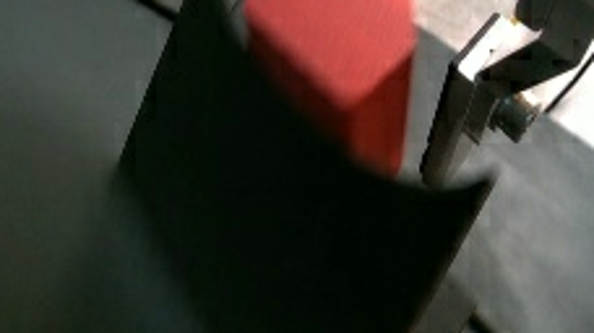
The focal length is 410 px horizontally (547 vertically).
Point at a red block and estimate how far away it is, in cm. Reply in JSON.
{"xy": [339, 37], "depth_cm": 12.2}
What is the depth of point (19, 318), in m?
0.089
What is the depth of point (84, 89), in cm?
19.0
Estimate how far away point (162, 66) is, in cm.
15.7
